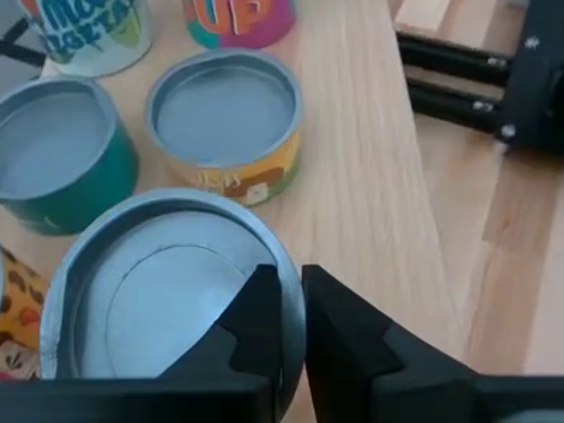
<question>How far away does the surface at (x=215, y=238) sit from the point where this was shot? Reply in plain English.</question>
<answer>As far as I can tell, the surface at (x=215, y=238) is 11.1 cm from the camera.</answer>
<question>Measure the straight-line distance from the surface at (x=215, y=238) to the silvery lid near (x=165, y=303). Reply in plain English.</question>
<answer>The distance of the surface at (x=215, y=238) from the silvery lid near (x=165, y=303) is about 2.0 cm.</answer>
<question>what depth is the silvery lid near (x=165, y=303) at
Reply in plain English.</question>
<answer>In camera coordinates, the silvery lid near (x=165, y=303) has a depth of 11.0 cm.</answer>
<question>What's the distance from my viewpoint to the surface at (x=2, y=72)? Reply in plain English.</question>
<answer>The z-distance from the camera to the surface at (x=2, y=72) is 163.5 cm.</answer>
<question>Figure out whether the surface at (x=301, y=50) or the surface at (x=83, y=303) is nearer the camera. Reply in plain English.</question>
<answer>In the depth comparison of the surface at (x=83, y=303) and the surface at (x=301, y=50), the closer one is the surface at (x=83, y=303).</answer>
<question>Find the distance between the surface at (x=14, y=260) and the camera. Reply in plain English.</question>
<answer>Looking through the camera, the surface at (x=14, y=260) is about 13.7 cm away.</answer>
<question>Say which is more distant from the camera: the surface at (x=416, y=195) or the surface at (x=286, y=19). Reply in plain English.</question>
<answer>Ranking the surface at (x=416, y=195) and the surface at (x=286, y=19) by depth, the farther comes out as the surface at (x=286, y=19).</answer>
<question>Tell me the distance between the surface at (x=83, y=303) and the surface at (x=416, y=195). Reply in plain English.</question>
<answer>Between the surface at (x=83, y=303) and the surface at (x=416, y=195), the distance is 13.6 cm.</answer>
